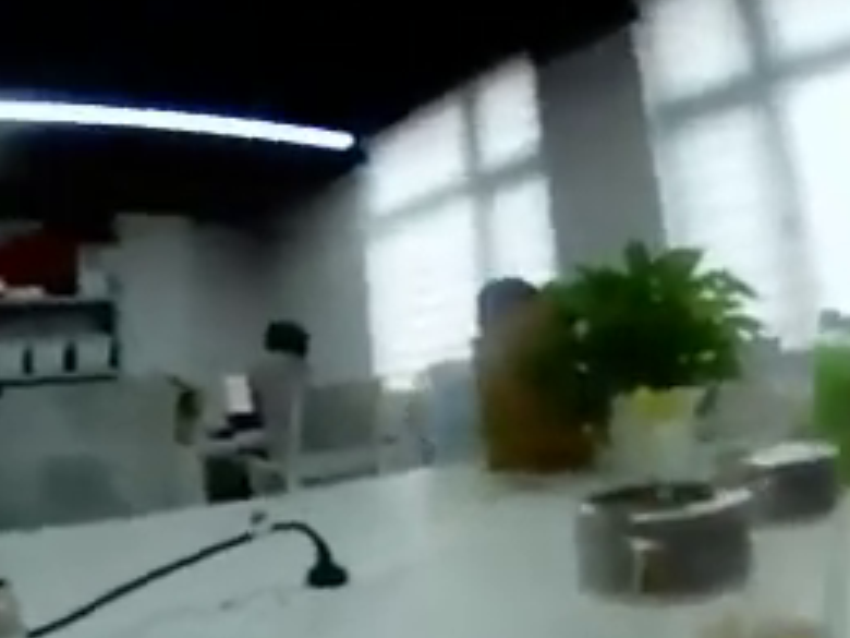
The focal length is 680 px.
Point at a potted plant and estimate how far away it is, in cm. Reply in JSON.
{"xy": [652, 328], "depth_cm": 100.0}
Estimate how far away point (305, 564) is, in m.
0.640
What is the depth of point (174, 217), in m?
5.106
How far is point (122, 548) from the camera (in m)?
0.738
